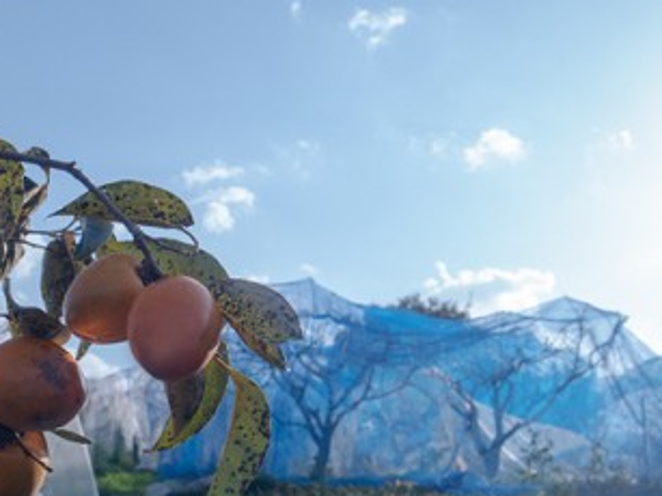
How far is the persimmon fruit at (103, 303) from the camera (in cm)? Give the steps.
Edges: (106, 254), (106, 344)
Physical size ≈ 5.1 cm
Size in the image = 344 - 254 = 90 px
Focal length ≈ 950 px
Distance from the camera = focal length × physical size / size in the image = 950 × 5.1 / 90 = 53.8 cm
